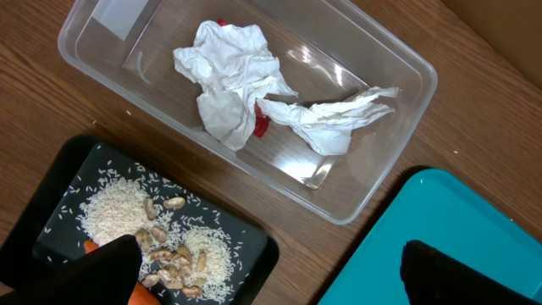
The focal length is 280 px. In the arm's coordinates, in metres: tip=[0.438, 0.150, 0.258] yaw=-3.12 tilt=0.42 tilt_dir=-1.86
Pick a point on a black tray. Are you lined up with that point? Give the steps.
Black tray: pixel (85, 155)
Going straight down, the gripper lands at: (245, 174)
Error right in the picture ≈ -0.189 m
Error up in the picture ≈ 0.017 m
Picture right, in the arm's axes = (cos(yaw), sin(yaw)) = (cos(-3.12), sin(-3.12)) = (-1.000, -0.022)
Picture up, in the arm's axes = (-sin(yaw), cos(yaw)) = (0.022, -1.000)
Move = error right × picture right + error up × picture up = -0.189 × (-1.000, -0.022) + 0.017 × (0.022, -1.000) = (0.189, -0.013) m
Goal = tip + move = (0.438, 0.150) + (0.189, -0.013) = (0.627, 0.137) m
Distance to move = √(0.189² + (-0.013)²) = 0.189 m
Lined up (within 0.02 m)? 0.189 ≥ 0.02, so no
